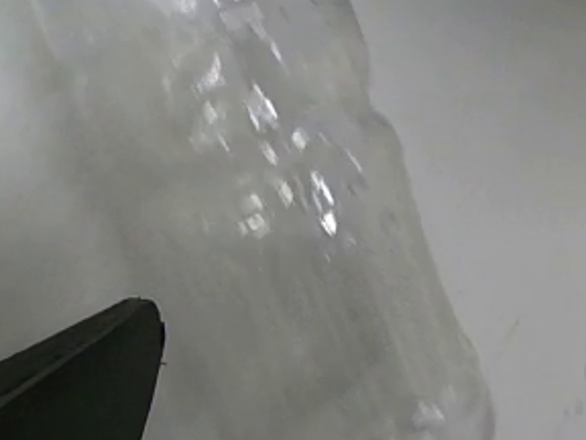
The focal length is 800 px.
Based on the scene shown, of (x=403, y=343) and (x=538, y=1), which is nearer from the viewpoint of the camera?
(x=403, y=343)

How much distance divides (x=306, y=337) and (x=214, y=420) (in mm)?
35

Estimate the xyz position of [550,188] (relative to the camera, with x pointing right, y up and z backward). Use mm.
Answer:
(98, 12, -295)

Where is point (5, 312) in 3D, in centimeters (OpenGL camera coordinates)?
(-6.5, -2.1, -19.3)

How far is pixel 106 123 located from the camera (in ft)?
0.66

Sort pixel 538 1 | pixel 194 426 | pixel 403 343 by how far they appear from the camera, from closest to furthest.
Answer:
pixel 194 426, pixel 403 343, pixel 538 1

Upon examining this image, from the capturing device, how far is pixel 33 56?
0.19 meters

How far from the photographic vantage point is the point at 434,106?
25.9 centimetres

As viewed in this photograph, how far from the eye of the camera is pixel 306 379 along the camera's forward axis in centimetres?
23.8

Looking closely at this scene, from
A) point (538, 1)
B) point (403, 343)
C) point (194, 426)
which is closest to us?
point (194, 426)

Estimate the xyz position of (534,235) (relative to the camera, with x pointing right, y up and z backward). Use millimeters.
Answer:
(91, -6, -291)

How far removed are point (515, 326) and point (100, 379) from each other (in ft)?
0.65

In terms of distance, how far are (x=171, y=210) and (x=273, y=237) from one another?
2.9cm

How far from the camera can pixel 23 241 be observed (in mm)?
194

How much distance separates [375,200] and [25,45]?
10.6cm

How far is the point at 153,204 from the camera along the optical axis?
0.686 feet

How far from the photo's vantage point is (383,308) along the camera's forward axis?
24.9 centimetres

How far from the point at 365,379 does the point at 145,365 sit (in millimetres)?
115

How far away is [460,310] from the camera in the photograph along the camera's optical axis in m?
0.27

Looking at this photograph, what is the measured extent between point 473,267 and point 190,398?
0.11 meters

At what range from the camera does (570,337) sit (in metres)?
0.31
